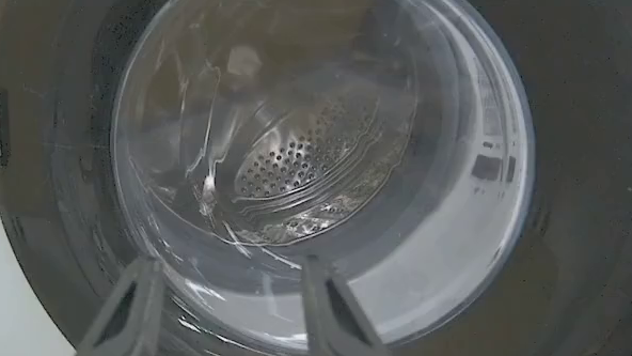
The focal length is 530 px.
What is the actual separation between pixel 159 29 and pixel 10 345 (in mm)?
346

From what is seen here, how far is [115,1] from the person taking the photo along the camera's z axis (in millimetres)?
382

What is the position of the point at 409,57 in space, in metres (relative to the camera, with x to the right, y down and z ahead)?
(0.079, -0.102, 0.482)

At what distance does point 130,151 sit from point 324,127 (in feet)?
0.593

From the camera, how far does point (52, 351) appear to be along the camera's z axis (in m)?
0.489

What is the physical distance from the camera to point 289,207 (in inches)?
20.85

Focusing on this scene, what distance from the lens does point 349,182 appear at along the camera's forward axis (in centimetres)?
53.1

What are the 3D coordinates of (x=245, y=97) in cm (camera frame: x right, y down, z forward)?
(-6.6, -7.2, 48.5)

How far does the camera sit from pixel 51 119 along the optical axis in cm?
39.3

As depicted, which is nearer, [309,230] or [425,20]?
[425,20]

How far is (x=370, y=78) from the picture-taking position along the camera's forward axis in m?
0.495

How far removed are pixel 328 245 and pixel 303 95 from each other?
153 mm

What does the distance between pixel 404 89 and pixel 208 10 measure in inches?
7.34

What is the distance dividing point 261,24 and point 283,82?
0.058m

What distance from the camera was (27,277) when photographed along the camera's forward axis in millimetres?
421

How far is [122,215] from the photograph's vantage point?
0.456 metres

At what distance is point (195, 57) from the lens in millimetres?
451

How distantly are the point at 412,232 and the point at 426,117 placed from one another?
0.373 feet

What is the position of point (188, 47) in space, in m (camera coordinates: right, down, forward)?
(-0.108, -0.109, 0.444)
